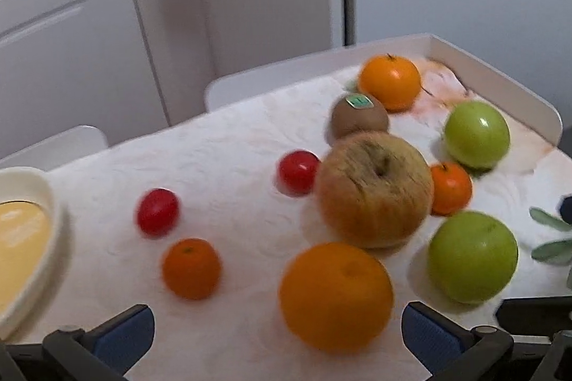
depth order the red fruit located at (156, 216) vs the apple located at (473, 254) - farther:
The red fruit
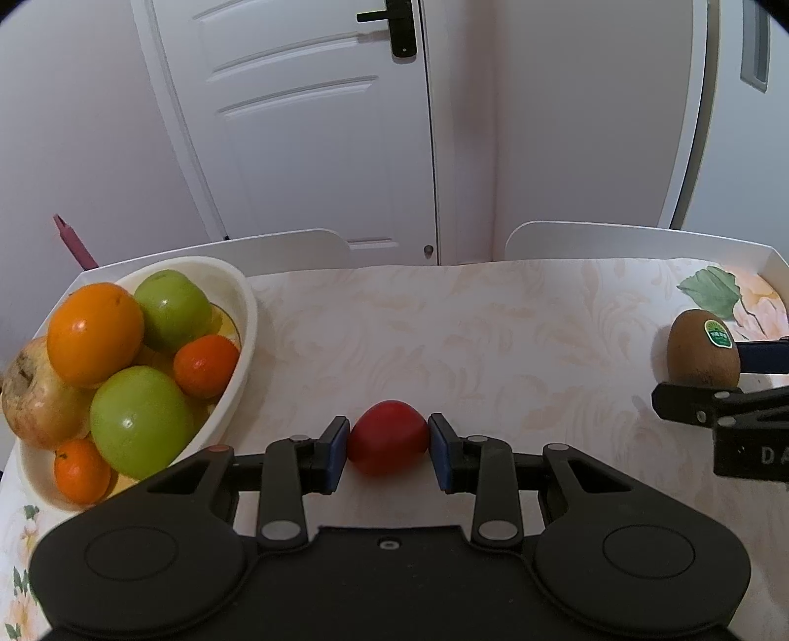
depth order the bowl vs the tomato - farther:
The bowl
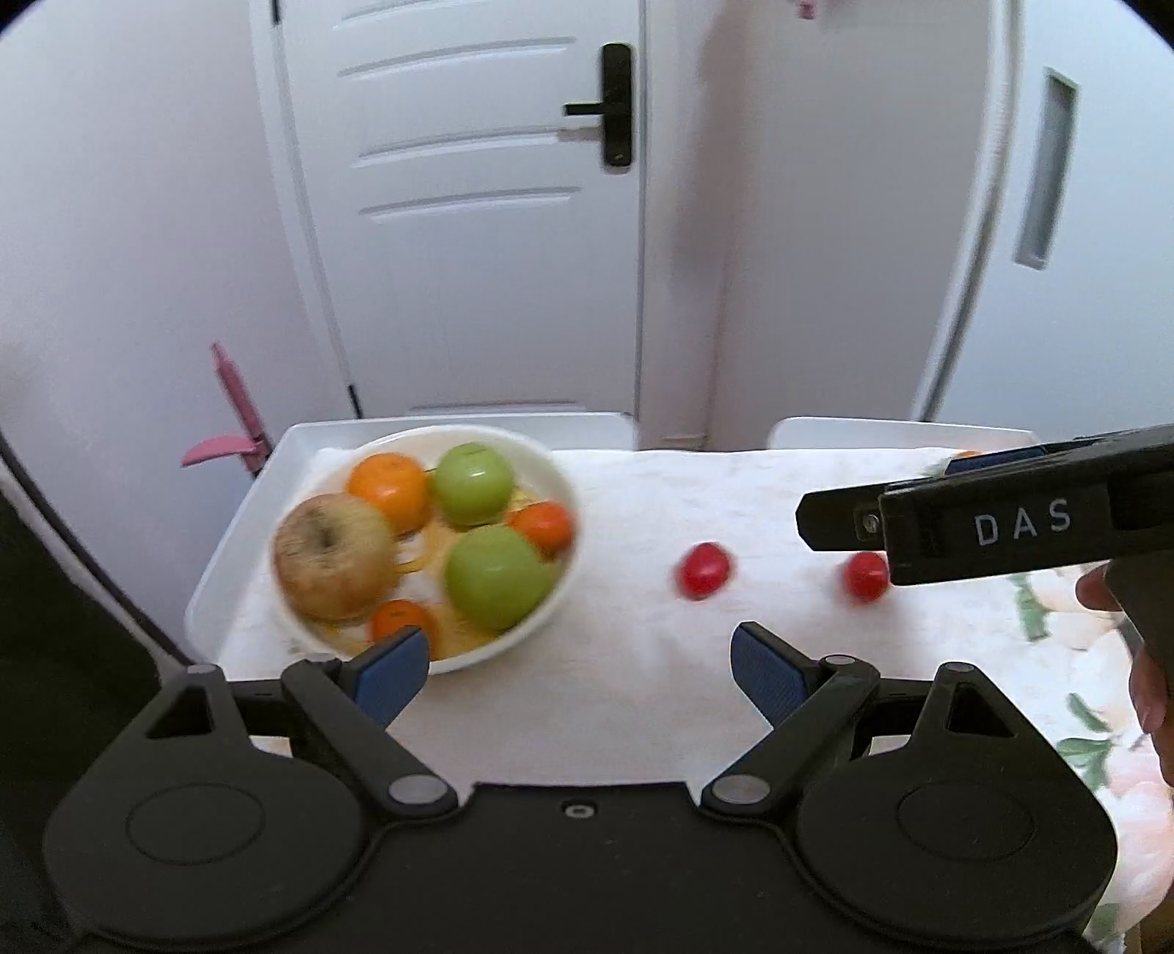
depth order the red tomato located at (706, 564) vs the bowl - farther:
The bowl
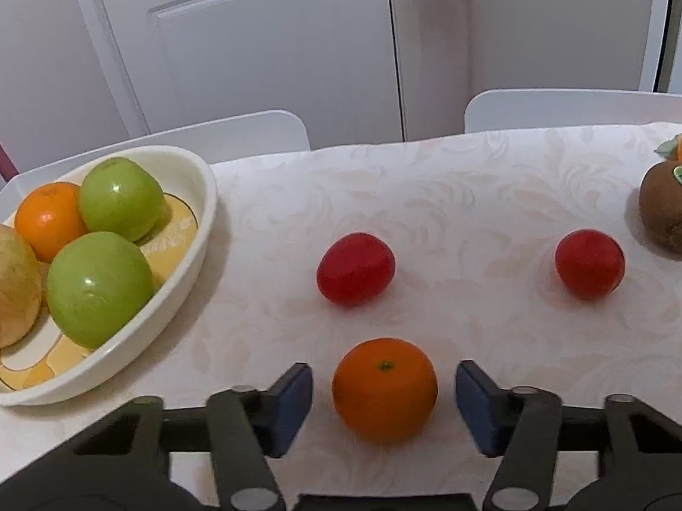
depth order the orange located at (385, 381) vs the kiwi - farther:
The kiwi
